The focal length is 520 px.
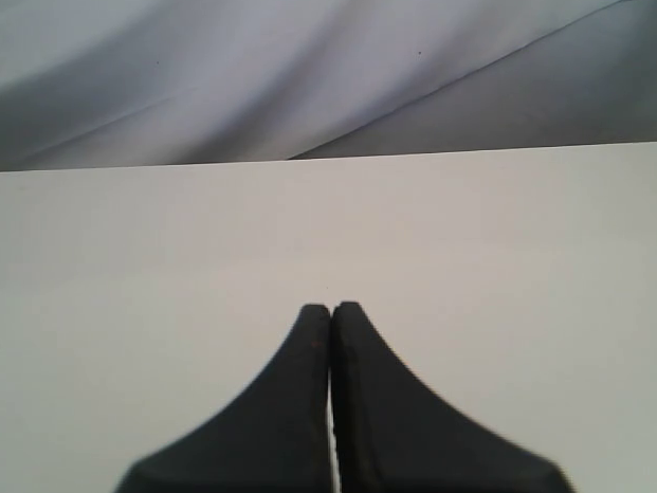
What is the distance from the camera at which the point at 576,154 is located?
25.73 inches

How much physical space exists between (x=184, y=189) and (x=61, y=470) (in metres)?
0.366

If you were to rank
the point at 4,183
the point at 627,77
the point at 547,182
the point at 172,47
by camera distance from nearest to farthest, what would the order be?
the point at 547,182
the point at 4,183
the point at 172,47
the point at 627,77

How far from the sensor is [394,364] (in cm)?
8.9

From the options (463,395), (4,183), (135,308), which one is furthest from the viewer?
(4,183)

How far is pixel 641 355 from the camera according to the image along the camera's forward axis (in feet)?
1.221

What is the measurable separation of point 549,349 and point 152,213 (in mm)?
423

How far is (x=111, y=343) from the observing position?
0.411 m

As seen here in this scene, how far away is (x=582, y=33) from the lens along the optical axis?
87.0 centimetres

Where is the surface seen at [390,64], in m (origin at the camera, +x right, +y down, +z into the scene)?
(0.106, -0.309, 0.872)

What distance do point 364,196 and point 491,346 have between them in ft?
0.832

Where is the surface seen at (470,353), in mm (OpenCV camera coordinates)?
(102, 77, 382)

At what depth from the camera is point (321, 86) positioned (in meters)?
0.888

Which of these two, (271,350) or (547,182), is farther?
(547,182)

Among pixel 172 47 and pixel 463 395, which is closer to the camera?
pixel 463 395

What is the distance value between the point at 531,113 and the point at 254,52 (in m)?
0.502

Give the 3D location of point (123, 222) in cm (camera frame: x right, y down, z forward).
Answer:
(-22.3, -2.6, 56.8)

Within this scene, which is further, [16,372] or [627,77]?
[627,77]

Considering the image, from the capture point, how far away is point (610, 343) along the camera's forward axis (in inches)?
15.08

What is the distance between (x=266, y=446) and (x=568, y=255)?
47.0 centimetres

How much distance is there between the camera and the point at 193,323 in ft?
1.396

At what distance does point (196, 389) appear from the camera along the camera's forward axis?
1.207 ft

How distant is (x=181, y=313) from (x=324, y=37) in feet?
1.911
